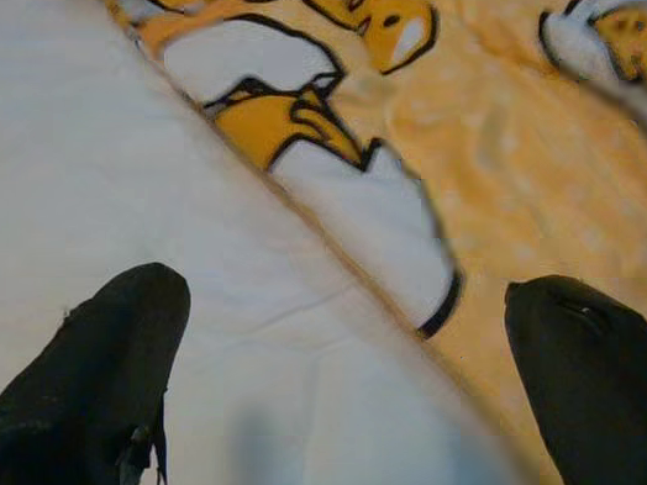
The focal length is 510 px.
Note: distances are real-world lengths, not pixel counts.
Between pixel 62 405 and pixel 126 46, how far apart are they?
402 mm

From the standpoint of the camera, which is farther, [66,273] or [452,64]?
[452,64]

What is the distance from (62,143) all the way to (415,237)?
0.234 metres

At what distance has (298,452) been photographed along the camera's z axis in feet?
0.677

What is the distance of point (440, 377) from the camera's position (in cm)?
23.1

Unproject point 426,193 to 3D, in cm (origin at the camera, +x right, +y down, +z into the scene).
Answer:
(5.5, -2.6, 27.3)

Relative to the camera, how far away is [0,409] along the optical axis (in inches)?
2.34

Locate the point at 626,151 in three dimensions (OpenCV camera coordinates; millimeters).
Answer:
(173, -52, 295)

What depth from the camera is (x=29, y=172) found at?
30.6 cm

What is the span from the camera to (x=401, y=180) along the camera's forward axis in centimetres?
27.8

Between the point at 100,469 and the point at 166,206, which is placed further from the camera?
the point at 166,206

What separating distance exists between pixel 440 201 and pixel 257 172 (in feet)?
0.350

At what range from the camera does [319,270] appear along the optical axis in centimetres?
26.1

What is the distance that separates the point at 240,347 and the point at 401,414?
3.09 inches

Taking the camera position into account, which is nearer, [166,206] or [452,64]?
[166,206]

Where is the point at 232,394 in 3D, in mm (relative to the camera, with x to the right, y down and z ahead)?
(-40, 67, 218)

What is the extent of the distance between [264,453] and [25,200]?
20.6 cm

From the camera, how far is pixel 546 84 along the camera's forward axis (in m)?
0.326

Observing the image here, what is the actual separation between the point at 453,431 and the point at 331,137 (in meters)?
0.164

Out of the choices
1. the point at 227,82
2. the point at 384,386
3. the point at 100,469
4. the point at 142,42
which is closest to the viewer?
the point at 100,469

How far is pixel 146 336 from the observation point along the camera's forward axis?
0.258 feet

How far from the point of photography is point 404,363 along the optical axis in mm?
233

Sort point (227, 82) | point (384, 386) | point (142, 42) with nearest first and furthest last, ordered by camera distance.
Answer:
point (384, 386) → point (227, 82) → point (142, 42)
